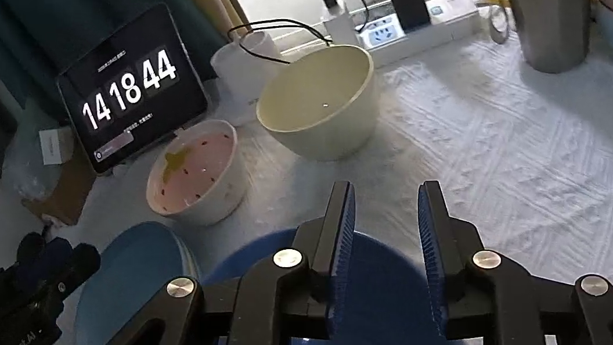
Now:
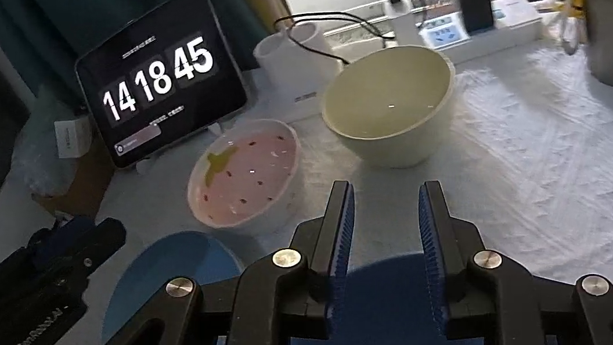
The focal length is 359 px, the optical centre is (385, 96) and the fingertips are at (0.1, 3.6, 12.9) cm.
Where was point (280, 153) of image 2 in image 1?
[226, 150]
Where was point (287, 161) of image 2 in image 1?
[228, 156]
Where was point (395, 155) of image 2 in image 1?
[323, 149]
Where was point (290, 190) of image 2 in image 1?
[226, 181]
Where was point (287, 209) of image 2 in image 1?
[225, 199]
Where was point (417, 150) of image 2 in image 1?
[341, 142]
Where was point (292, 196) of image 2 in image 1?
[230, 187]
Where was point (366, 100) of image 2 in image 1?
[297, 98]
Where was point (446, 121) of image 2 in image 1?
[372, 115]
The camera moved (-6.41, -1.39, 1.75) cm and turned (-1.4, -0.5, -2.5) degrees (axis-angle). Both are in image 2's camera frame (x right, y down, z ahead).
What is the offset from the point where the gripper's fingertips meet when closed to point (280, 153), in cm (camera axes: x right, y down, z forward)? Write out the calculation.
In image 1: (226, 150)
Lens distortion: too large to triangulate
Estimated depth ~ 33.2 cm
Right of the camera ~ -10.1 cm
Down from the camera ~ 5.4 cm
From the fingertips = (right, down, depth) - fingertips = (-10.1, 5.4, 33.2) - (0.1, 3.6, 12.9) = (-10.2, 1.8, 20.3) cm
Is that point where the fingertips would close? no
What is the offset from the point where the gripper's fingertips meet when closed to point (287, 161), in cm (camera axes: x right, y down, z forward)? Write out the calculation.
In image 1: (228, 156)
Lens distortion: too large to triangulate
Estimated depth ~ 32.8 cm
Right of the camera ~ -9.3 cm
Down from the camera ~ 6.1 cm
From the fingertips = (right, down, depth) - fingertips = (-9.3, 6.1, 32.8) - (0.1, 3.6, 12.9) = (-9.4, 2.5, 19.9) cm
Is that point where the fingertips would close? no
